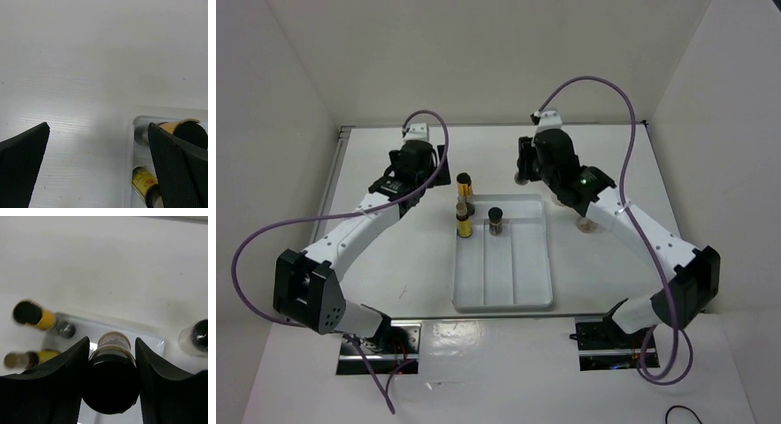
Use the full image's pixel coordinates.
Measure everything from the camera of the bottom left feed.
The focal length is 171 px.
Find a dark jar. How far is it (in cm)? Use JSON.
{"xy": [111, 382], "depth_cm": 10.4}
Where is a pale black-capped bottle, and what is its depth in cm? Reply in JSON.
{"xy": [204, 336], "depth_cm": 27.8}
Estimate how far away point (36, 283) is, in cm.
47.7
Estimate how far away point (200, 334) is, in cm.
28.5
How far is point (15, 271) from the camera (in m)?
0.49
